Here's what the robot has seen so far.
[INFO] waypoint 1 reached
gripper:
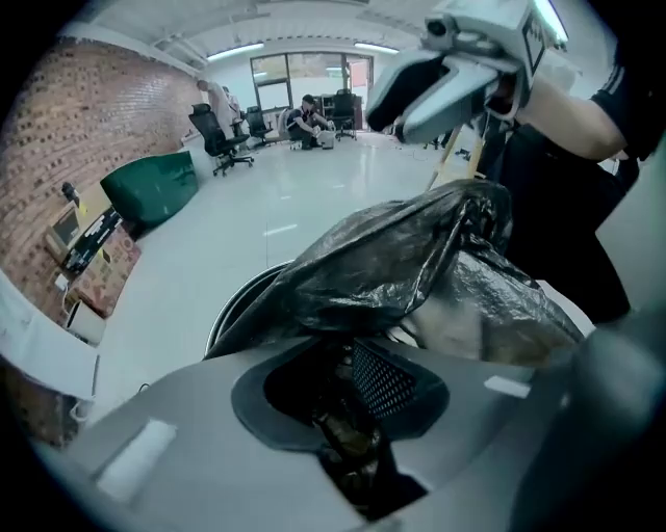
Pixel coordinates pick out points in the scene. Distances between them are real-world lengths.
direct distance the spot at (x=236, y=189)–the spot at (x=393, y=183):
1.42 meters
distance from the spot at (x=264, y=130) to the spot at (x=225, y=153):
2.15 meters
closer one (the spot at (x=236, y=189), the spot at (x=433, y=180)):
the spot at (x=433, y=180)
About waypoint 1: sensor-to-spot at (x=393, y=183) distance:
1.15 meters
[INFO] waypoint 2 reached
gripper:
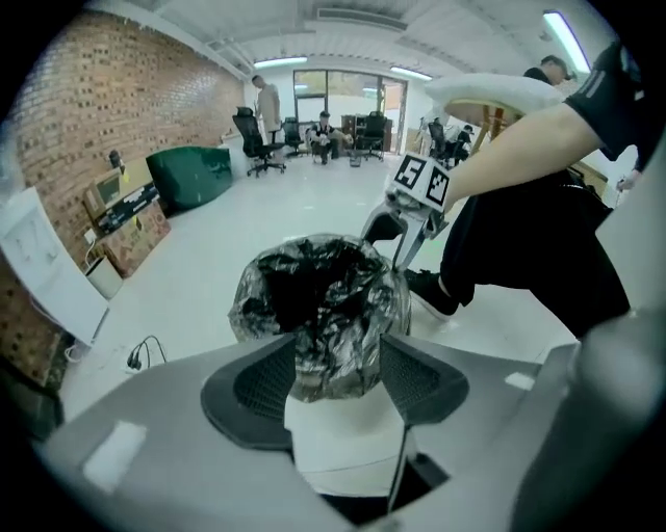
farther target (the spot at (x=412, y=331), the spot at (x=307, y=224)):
the spot at (x=307, y=224)
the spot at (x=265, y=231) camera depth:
0.91 meters
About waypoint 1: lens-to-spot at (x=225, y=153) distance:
1.73 meters
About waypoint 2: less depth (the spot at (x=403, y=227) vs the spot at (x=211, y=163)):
the spot at (x=403, y=227)
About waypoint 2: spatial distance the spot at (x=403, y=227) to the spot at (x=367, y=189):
1.41 meters
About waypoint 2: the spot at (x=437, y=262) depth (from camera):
0.72 meters
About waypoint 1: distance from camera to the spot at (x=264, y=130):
3.04 meters
